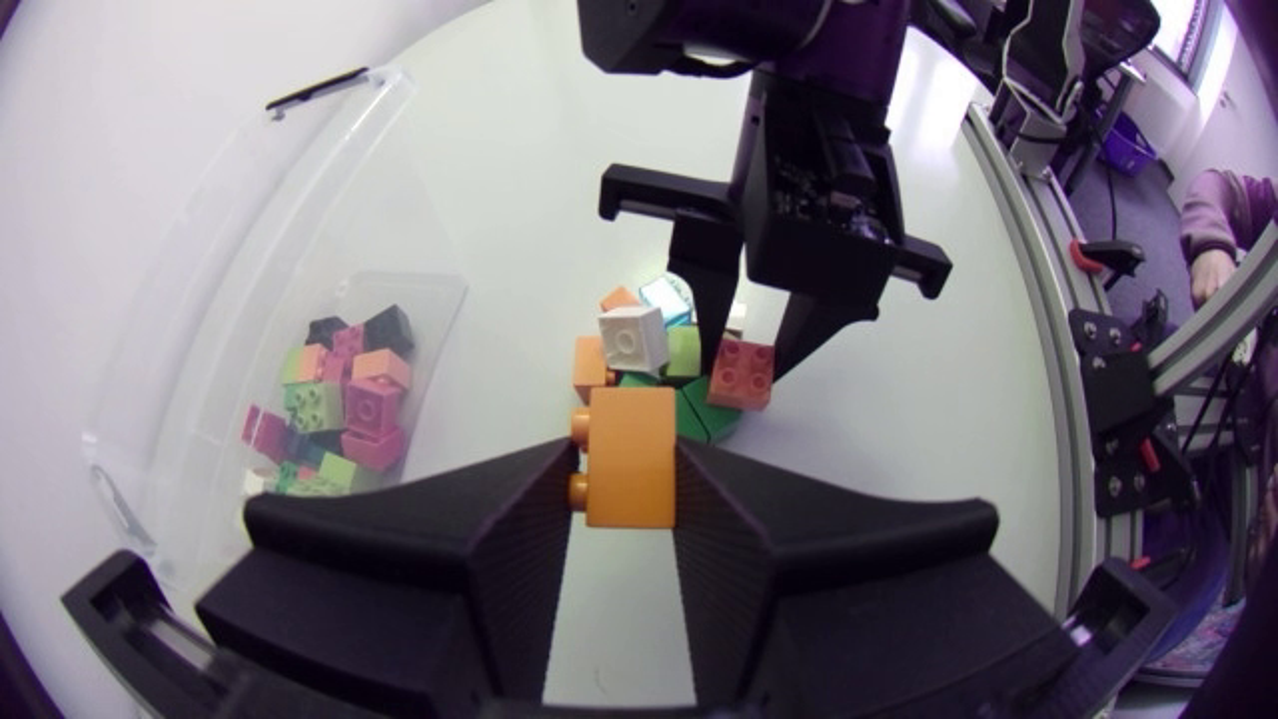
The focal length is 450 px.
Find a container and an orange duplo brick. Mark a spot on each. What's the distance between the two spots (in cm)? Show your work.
Container: pixel (308, 240), depth ≈ 15.5 cm
Orange duplo brick: pixel (628, 488), depth ≈ 9.5 cm
Offset in the image plane ≈ 15.0 cm
Depth offset = 15.5 - 9.5 = 6.0 cm
Straight-line distance = √(offset in the image plane² + depth offset²) = √(15.0² + 6.0²) = 16.2 cm
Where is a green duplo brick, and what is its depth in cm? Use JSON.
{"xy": [721, 418], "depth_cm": 23.4}
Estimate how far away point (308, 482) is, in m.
0.176
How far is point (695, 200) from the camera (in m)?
0.183
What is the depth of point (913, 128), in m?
0.379
